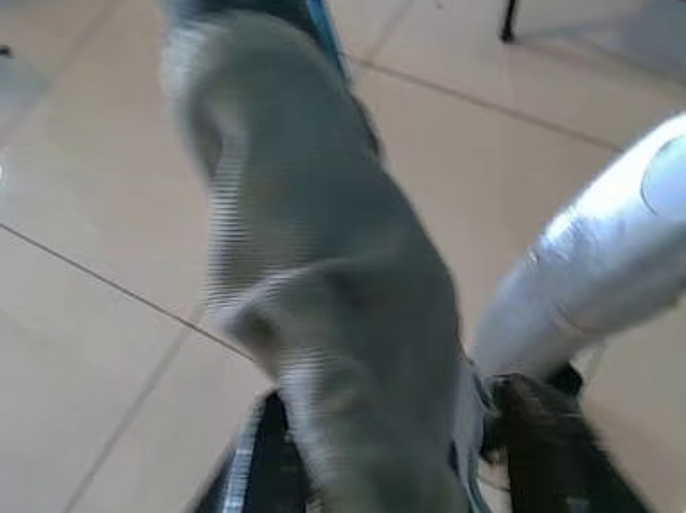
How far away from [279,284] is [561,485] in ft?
0.139

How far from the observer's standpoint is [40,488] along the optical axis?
3.313ft

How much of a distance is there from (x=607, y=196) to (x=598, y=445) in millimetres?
353

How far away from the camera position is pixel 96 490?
100.2cm

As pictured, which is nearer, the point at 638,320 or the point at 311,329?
the point at 311,329

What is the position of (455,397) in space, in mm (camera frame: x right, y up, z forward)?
(16, -20, 101)

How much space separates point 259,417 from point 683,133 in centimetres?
35.0

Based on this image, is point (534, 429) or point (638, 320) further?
point (638, 320)

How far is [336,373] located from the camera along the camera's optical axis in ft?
0.291

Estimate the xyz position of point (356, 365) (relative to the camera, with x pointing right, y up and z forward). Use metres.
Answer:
(0.002, -0.014, 0.094)

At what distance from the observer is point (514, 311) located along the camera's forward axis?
1.646 feet

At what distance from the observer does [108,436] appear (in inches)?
40.84

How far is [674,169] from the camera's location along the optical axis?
0.375 m

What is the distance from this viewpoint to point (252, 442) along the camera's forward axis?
84 mm

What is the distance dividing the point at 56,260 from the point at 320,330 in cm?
117.6

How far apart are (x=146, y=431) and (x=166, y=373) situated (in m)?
0.088

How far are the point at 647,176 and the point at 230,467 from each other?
359mm

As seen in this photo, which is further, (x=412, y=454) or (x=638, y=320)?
(x=638, y=320)

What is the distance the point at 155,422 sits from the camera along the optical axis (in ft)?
3.414

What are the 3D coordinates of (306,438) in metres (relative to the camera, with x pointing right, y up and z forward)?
(-0.004, -0.021, 0.083)

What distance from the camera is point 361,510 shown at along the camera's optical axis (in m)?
0.079
